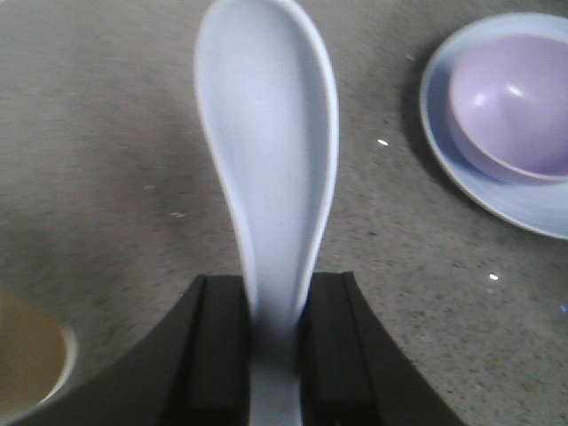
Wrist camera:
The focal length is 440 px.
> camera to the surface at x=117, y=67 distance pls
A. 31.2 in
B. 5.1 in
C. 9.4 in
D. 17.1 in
D
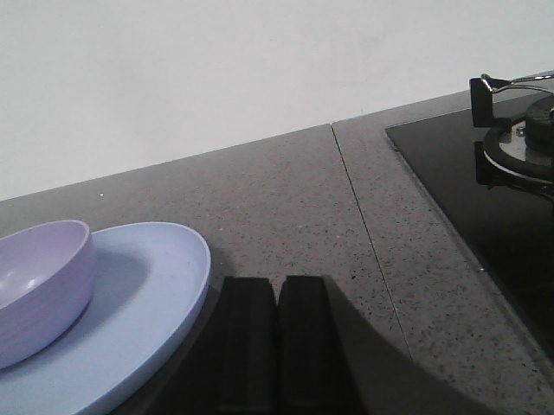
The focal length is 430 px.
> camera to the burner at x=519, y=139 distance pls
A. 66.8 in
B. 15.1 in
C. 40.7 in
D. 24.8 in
B
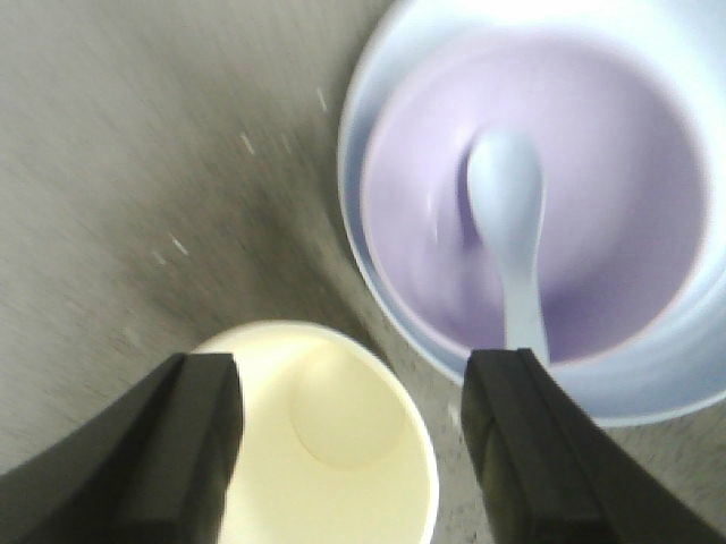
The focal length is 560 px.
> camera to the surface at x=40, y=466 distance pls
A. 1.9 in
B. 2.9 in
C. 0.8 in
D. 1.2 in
B
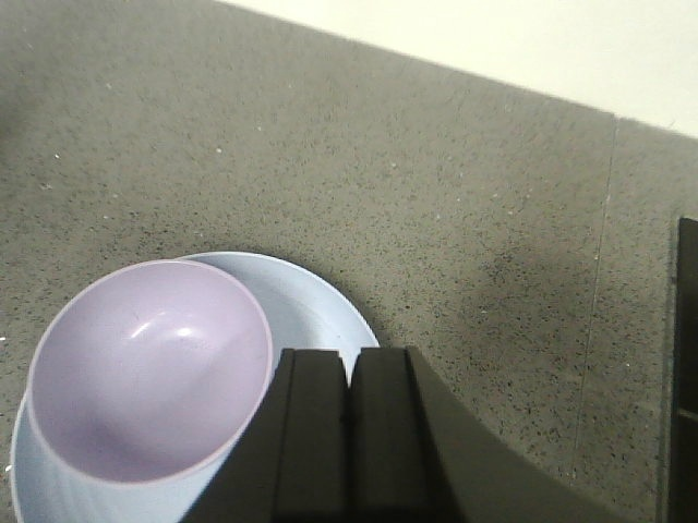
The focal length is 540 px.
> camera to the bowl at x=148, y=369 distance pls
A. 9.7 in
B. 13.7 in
B
